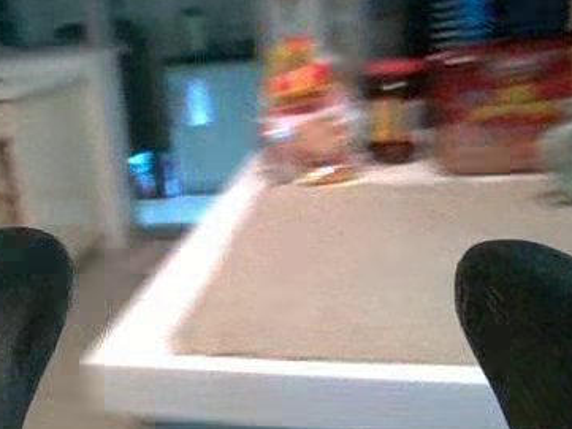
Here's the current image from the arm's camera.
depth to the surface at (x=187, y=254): 20.5 in
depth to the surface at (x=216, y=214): 24.1 in
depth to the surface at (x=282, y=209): 24.2 in
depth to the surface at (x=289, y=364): 14.0 in
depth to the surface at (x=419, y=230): 21.6 in
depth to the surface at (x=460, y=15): 32.5 in
